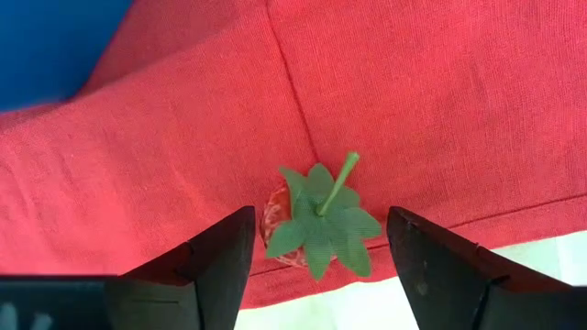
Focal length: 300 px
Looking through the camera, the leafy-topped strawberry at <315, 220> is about 4 inches away.
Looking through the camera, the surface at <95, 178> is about 5 inches away.
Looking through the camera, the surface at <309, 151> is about 4 inches away.
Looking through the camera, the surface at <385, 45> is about 4 inches away.
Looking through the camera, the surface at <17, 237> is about 5 inches away.
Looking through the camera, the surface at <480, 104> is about 4 inches away.
